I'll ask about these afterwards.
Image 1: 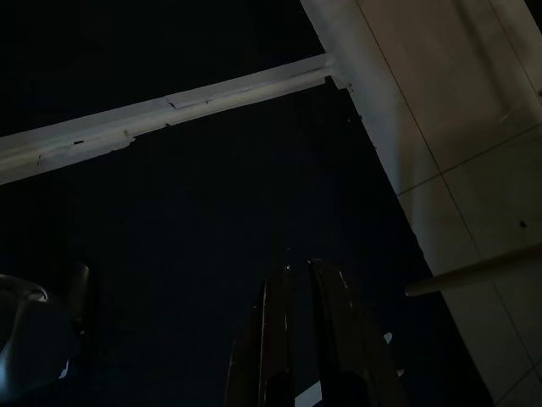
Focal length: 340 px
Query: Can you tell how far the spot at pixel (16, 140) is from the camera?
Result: 58.1 cm.
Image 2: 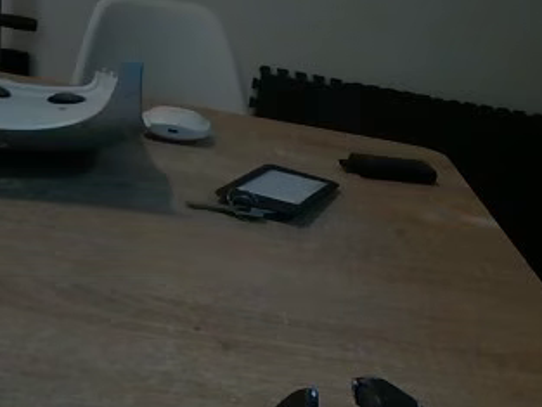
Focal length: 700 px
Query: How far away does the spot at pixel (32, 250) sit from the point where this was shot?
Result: 39.0 cm.
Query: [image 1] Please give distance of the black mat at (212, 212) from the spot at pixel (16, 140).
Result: 36.0 cm.
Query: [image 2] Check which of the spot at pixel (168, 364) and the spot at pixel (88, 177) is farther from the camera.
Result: The spot at pixel (88, 177).
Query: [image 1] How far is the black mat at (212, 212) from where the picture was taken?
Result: 68.2 cm.
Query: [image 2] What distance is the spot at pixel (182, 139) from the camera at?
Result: 63.6 cm.
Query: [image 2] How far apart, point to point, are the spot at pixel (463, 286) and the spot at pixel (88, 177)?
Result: 27.6 cm.
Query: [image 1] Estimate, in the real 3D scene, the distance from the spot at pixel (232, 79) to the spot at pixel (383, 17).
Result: 51.2 cm.
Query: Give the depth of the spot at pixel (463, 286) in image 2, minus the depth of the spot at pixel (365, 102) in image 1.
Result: -43.1 cm.
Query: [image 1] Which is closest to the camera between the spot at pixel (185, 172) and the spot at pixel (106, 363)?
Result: The spot at pixel (106, 363).
